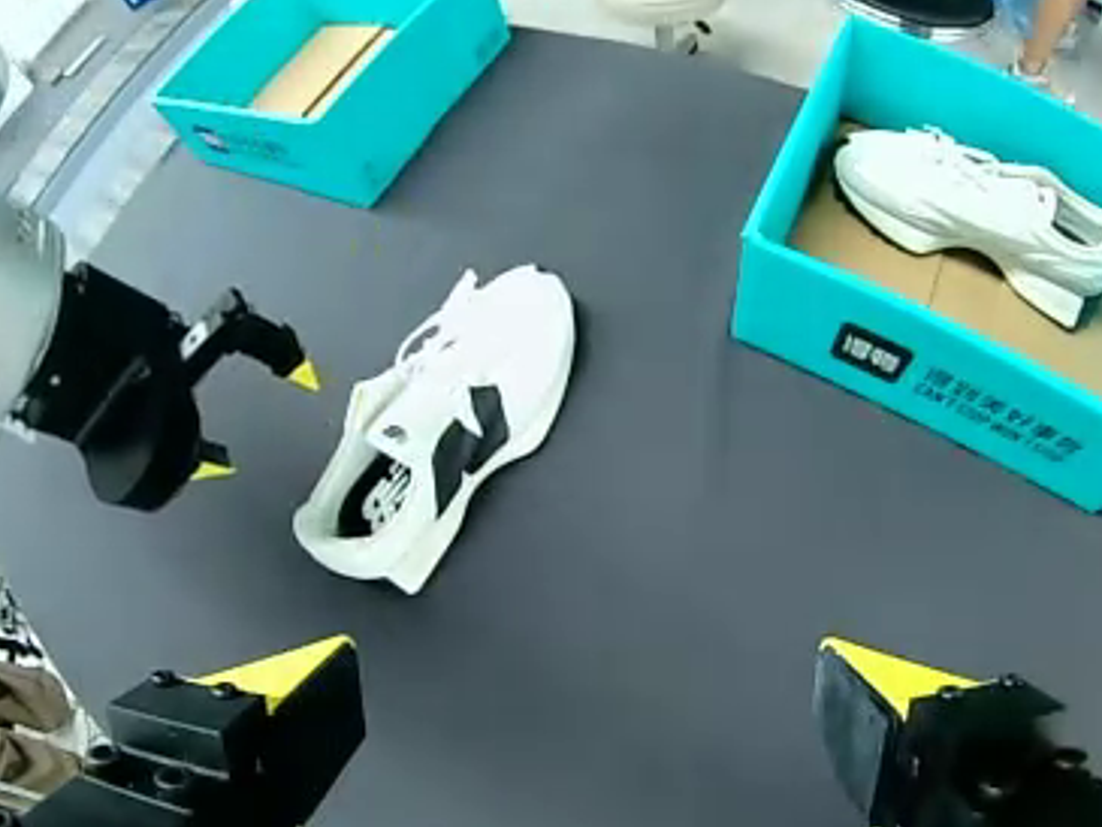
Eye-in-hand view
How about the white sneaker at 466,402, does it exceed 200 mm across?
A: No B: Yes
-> A
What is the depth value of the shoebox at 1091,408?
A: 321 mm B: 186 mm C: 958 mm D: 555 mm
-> A
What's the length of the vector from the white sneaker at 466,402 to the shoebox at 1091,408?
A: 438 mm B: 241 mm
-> A
